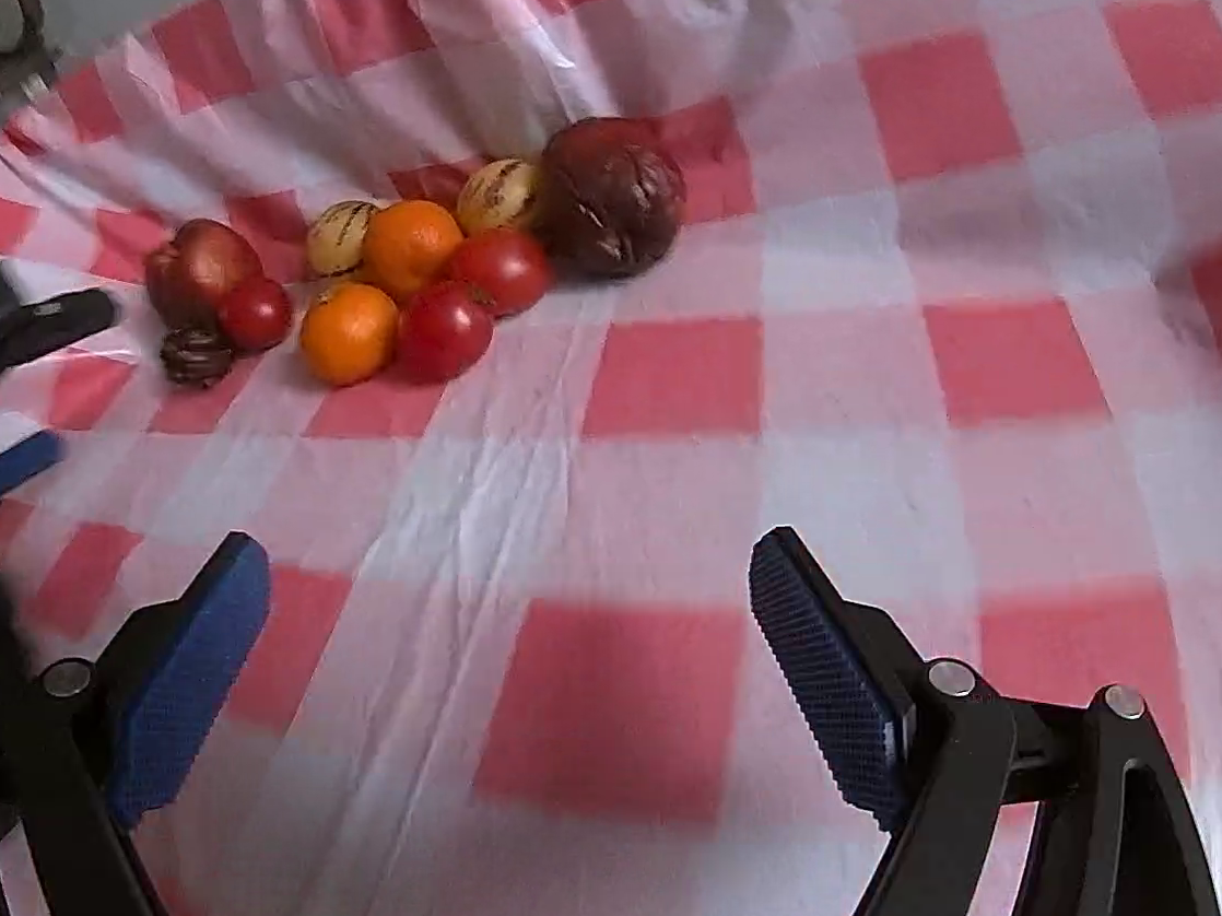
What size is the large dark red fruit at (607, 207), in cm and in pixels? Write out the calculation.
Physical size ~ 6.4 cm
Edge pixels: (607, 118), (607, 281)
Apparent size = 281 - 118 = 163 px
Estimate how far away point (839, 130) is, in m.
0.230
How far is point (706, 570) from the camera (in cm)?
15.9
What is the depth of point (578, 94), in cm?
25.8
